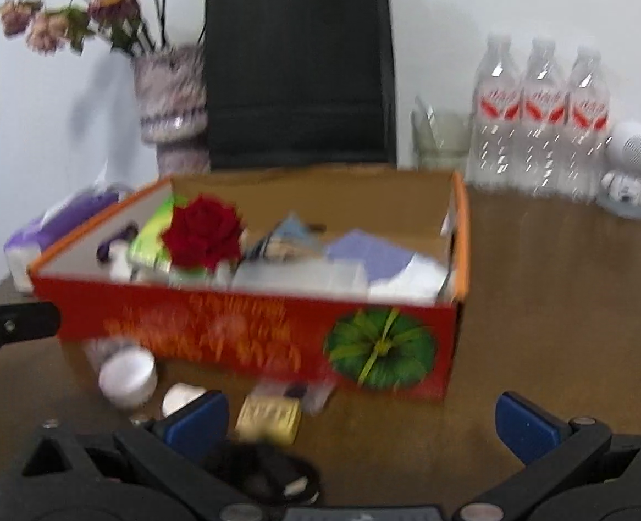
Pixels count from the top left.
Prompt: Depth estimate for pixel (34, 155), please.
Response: About 35 in from the camera.

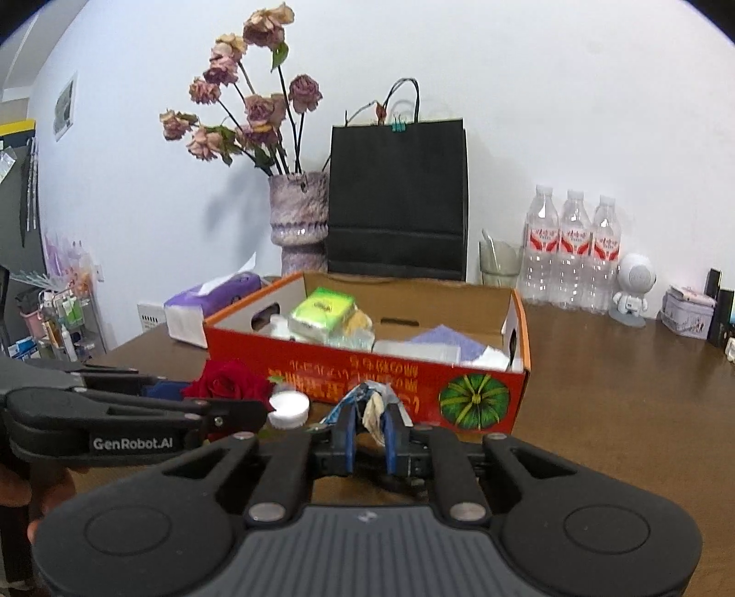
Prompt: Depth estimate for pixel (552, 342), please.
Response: About 18 in from the camera.

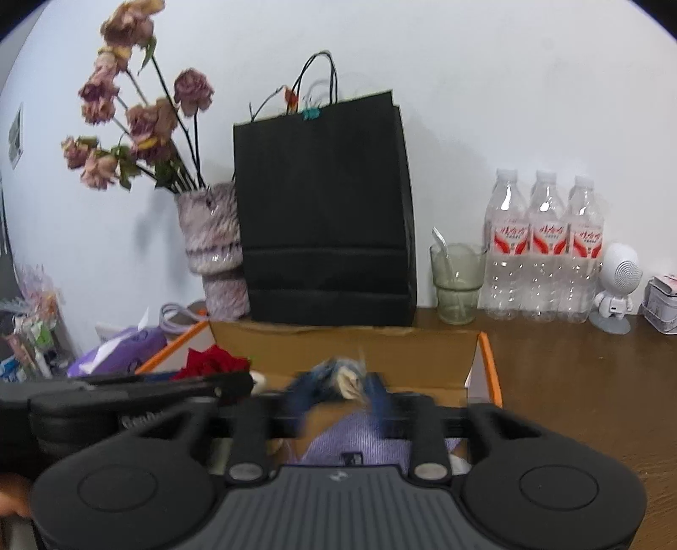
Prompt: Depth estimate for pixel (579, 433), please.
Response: About 9 in from the camera.

